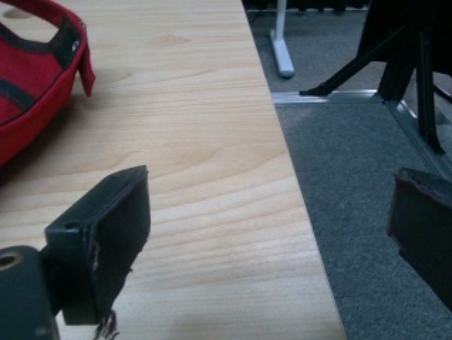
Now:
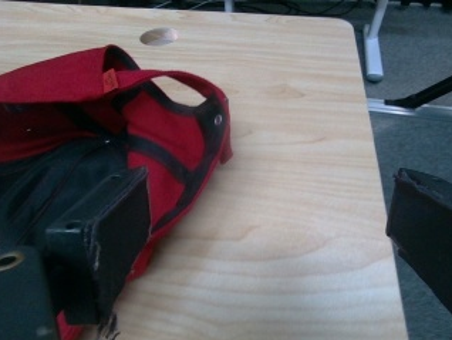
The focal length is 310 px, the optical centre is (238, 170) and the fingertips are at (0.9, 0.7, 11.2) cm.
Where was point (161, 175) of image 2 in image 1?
[2, 107]
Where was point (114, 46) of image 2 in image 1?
out of view
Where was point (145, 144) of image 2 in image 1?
out of view
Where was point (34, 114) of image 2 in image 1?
out of view
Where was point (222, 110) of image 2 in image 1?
[78, 34]
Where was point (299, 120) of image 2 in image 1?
[184, 59]
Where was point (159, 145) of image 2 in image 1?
[1, 79]
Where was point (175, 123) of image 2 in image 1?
[26, 60]
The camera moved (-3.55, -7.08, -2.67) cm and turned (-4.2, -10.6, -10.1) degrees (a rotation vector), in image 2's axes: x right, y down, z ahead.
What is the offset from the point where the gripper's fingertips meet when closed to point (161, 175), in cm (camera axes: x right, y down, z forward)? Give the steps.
In image 1: (2, 107)
Lens distortion: small
With the camera's turn undone = (2, 107) rotated by (4.2, 10.6, 10.1) degrees = (93, 59)
Disparity in y = 59 - 175 = -116 px
Pixels from centre = 59 - 170 = -111 px
Depth = (focal length × move down - pixels from centre × move ahead) / disparity = (310 × (-7.08) - (-111) × (-2.67)) / (-116) = (-2194.8 - 296.37) / (-116) = -2491.17 / (-116) = 21.5 cm
Right of the camera = (x - centre x) × depth / focal length = (161 - 238) × 21.5 / 310 = -5.3 cm
Down from the camera = (y - centre y) × depth / focal length = (175 - 170) × 21.5 / 310 = 0.3 cm
Offset = (right, down, depth) - fingertips = (-5.3, 0.3, 21.5) - (0.9, 0.7, 11.2) = (-6.2, -0.4, 10.3) cm
Between the fingers? no
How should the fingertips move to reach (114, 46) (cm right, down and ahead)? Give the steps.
In image 1: out of view, so can't triangulate
Estimated depth ≈ 22.0 cm
Right of the camera = (x - centre x) × depth / focal length = (114 - 238) × 22.0 / 310 = -8.8 cm
Down from the camera = (y - centre y) × depth / focal length = (46 - 170) × 22.0 / 310 = -8.8 cm
Offset = (right, down, depth) - fingertips = (-8.8, -8.8, 22.0) - (0.9, 0.7, 11.2) = (-9.7, -9.5, 10.8) cm
Between the fingers? no
